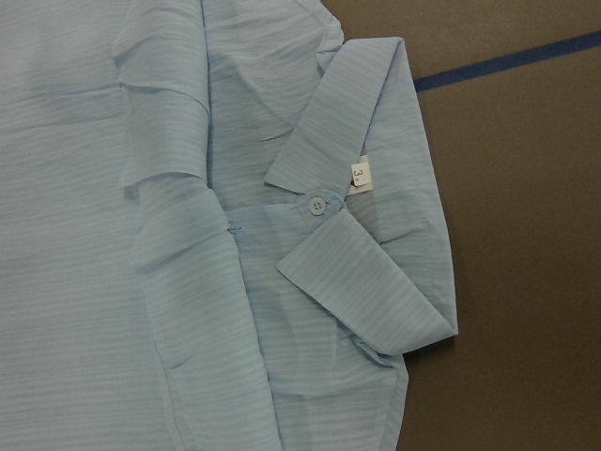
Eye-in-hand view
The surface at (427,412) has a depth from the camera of 0.262 m.
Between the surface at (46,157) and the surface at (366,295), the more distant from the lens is the surface at (46,157).
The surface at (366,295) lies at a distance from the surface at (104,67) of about 0.296 m.
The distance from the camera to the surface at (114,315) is 0.332 m.
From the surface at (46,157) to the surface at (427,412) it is 0.360 m.
